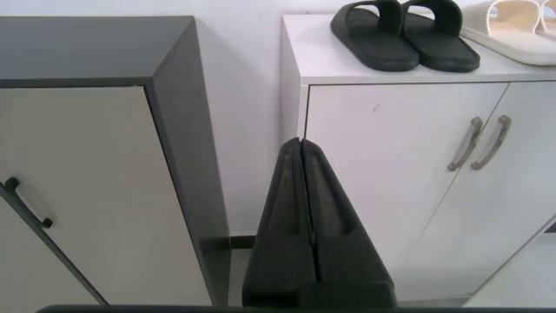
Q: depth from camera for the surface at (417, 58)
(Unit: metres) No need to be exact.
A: 0.35
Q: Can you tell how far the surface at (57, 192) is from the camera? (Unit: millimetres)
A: 446
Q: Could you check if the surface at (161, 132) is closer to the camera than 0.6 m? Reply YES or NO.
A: YES.
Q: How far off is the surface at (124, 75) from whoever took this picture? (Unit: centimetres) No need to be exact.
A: 35
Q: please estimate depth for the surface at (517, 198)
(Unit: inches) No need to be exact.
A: 21
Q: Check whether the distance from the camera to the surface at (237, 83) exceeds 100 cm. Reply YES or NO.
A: NO.
